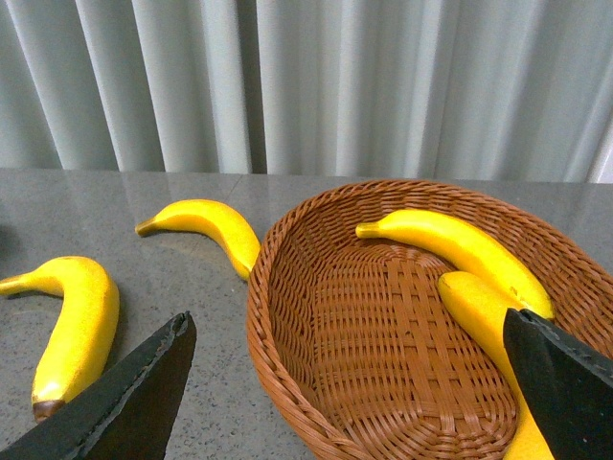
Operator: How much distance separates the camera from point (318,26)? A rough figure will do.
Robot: approx. 55 centimetres
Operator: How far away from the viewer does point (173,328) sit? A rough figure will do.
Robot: approx. 9 centimetres
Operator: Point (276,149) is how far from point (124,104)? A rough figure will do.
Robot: approx. 25 centimetres
